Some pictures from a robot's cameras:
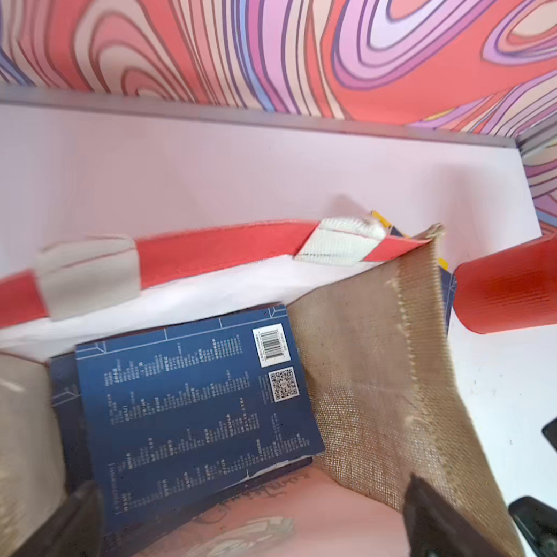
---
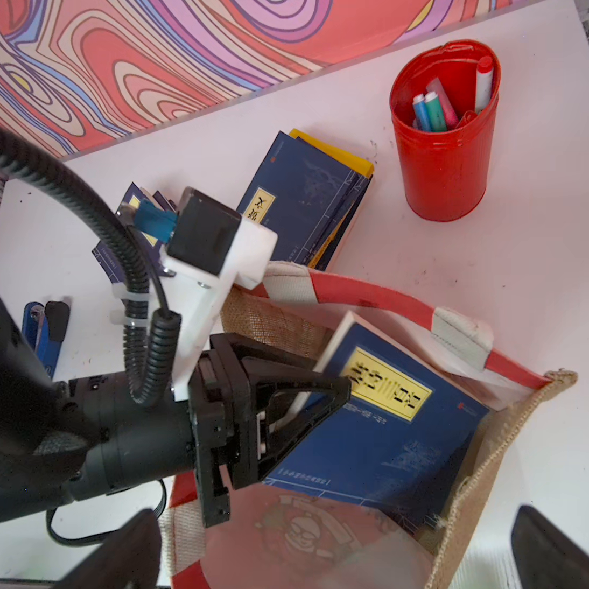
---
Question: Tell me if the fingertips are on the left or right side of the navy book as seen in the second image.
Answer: Left

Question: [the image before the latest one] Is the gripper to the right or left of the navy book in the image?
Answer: Right

